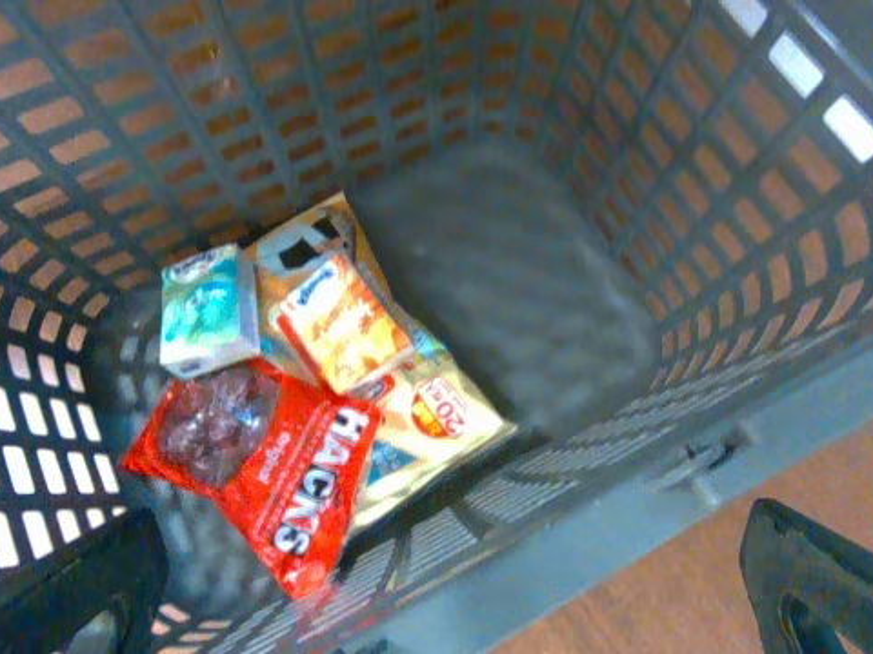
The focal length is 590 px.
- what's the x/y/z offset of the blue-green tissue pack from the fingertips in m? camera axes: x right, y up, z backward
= (-0.148, 0.061, -0.256)
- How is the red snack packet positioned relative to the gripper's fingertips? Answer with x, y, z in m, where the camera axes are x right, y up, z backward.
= (-0.097, -0.062, -0.236)
